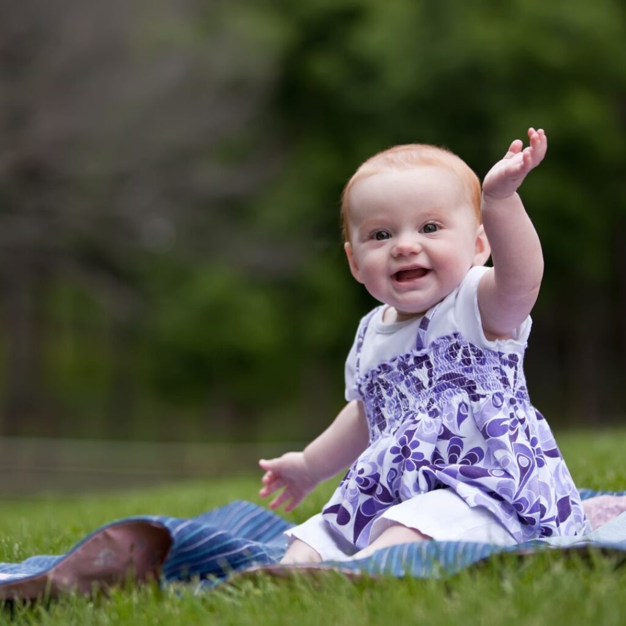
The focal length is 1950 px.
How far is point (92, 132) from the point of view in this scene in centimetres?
2863

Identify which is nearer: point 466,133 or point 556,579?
point 556,579

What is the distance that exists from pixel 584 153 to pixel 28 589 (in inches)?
1108

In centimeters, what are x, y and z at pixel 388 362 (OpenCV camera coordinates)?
(20, 13, 517)

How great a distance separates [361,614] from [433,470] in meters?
1.33

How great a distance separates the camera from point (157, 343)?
114 feet

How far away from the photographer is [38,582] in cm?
449

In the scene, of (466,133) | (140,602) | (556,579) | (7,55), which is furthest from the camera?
(466,133)

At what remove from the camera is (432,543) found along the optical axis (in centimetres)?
399

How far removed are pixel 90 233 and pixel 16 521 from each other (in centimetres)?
2207

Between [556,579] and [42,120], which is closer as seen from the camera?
[556,579]

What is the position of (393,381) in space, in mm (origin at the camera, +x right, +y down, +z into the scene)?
(212, 180, 5150)

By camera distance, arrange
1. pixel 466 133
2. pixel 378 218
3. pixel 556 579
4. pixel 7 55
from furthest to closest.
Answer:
pixel 466 133
pixel 7 55
pixel 378 218
pixel 556 579

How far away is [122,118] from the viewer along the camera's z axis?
29455mm

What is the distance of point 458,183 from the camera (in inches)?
199

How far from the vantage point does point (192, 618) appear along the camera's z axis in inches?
147

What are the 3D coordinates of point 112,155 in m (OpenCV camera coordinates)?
(-3.09, -2.43, 30.14)

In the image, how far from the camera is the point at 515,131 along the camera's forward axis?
3082 cm

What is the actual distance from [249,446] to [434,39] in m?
8.12

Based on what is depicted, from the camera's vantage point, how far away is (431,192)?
497 centimetres

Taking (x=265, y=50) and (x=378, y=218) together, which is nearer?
(x=378, y=218)

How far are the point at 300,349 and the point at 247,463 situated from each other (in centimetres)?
373

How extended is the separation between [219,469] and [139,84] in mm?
6676
